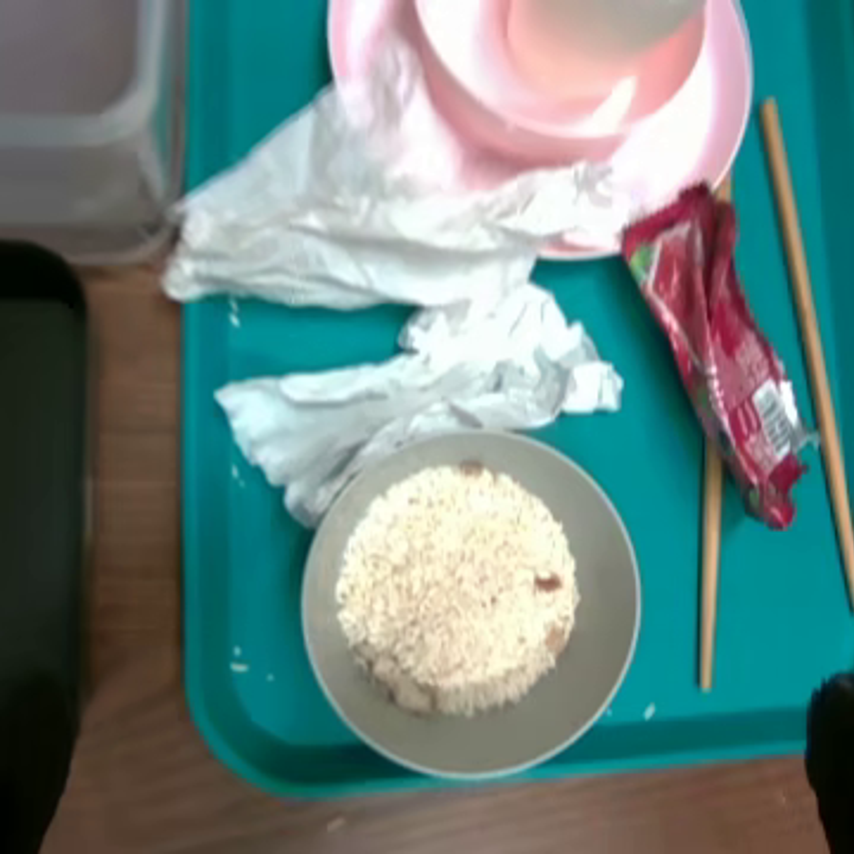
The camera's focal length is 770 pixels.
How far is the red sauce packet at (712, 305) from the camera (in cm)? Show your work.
True size ≈ 13.0 cm
Endpoints: (667, 206), (794, 482)
Apparent size = sqrt((794 - 667)^2 + (482 - 206)^2) = 304 px
Distance = focal length * true size / apparent size = 770 * 13.0 / 304 = 32.9 cm
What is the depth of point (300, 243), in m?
0.285
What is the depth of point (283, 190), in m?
0.297
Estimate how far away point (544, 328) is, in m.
0.324
